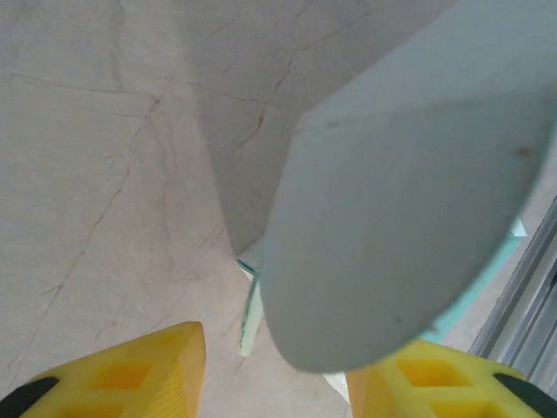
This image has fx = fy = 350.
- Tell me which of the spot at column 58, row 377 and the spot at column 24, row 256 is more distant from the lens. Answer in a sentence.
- The spot at column 24, row 256 is the more distant one.
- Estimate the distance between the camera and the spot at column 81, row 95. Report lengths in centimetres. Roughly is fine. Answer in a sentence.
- It's about 15 cm away.
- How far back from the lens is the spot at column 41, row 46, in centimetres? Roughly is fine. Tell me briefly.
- Roughly 15 cm.
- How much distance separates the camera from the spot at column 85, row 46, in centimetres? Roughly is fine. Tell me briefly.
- About 15 cm.
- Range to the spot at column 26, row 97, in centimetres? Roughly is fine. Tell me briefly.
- Roughly 14 cm.
